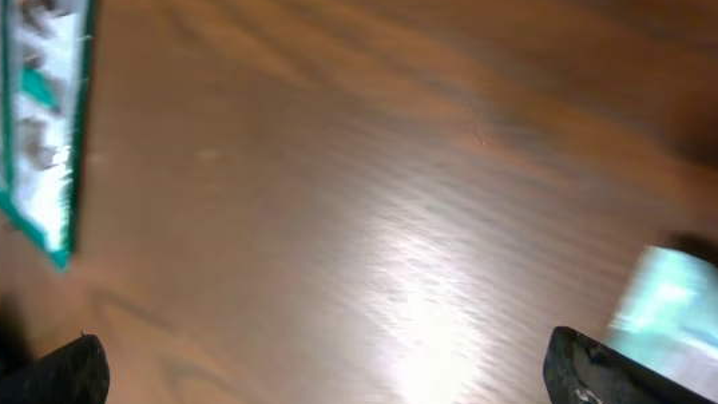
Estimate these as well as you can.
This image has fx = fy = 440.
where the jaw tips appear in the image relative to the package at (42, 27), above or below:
below
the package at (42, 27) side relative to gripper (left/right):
left
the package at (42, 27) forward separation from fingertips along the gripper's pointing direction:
0.22 m
